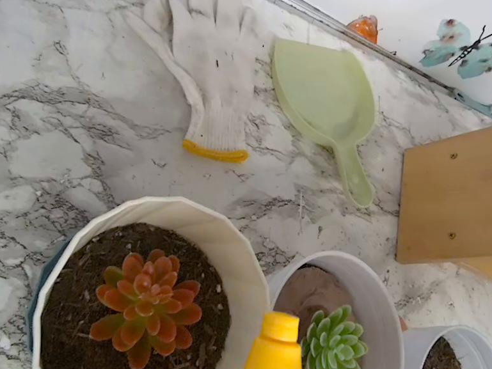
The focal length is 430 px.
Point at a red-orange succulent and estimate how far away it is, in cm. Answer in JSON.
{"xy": [151, 303], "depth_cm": 25.9}
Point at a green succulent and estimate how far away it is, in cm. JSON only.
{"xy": [335, 345], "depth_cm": 31.8}
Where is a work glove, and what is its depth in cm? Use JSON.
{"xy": [198, 31], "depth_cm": 45.0}
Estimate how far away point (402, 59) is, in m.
0.689
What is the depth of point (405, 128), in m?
0.614
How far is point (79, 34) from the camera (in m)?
0.393
